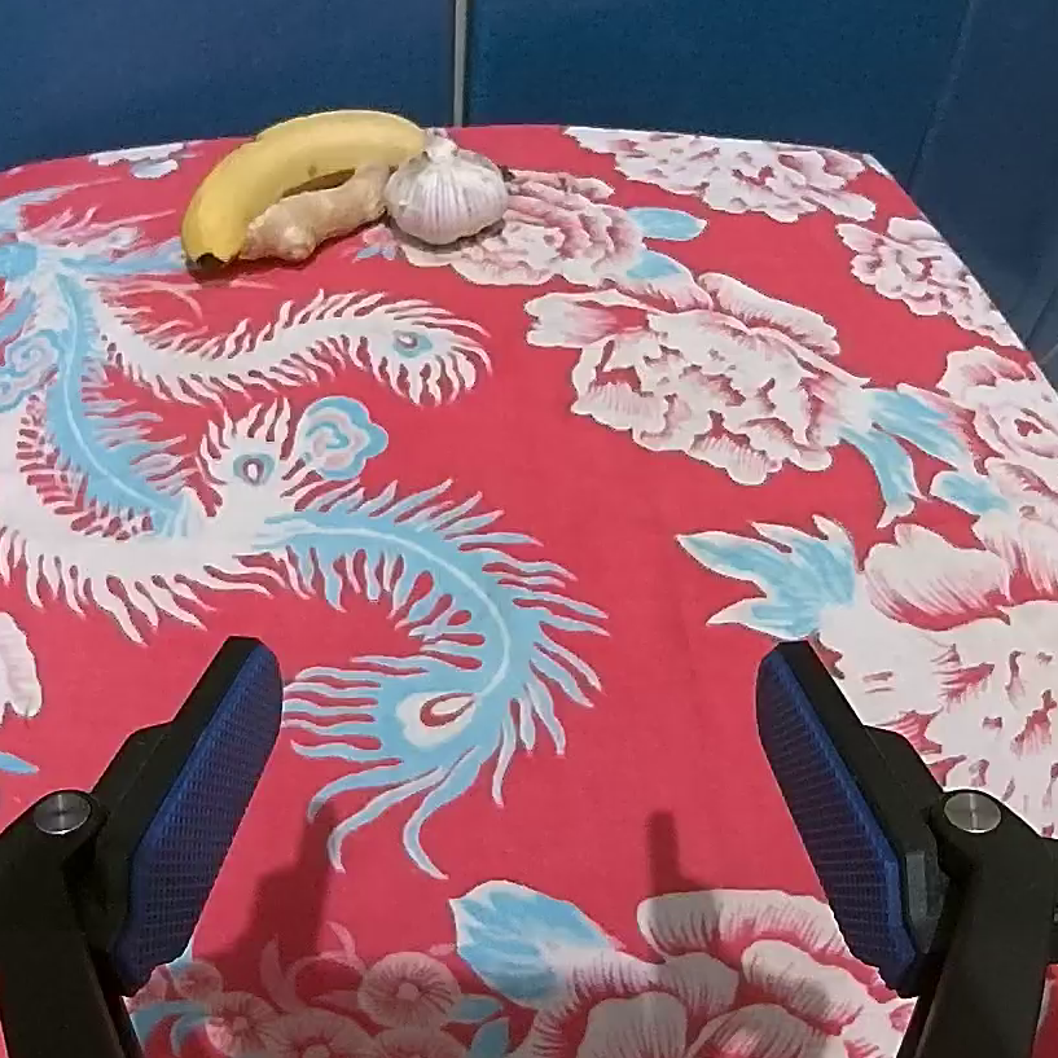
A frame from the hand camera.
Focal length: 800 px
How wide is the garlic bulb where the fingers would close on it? About 5.2 centimeters.
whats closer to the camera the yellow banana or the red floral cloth The red floral cloth.
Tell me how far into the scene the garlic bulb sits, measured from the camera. About 33.6 centimeters.
